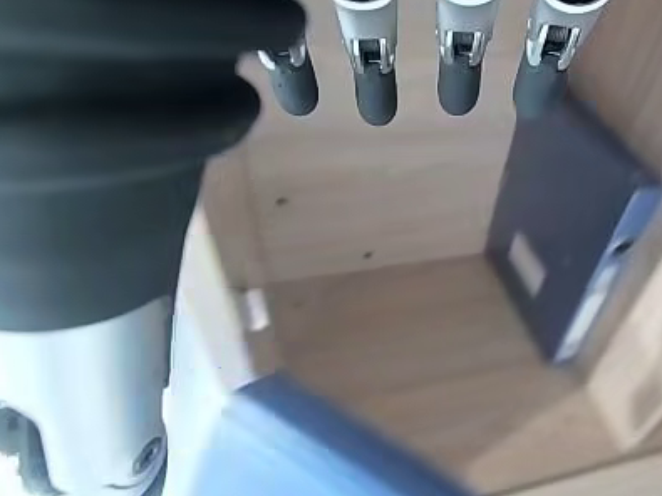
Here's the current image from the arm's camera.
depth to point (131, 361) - 83 millimeters.
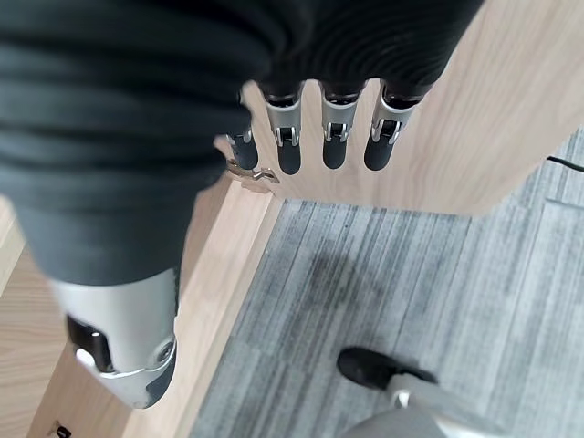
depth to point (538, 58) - 223 millimeters.
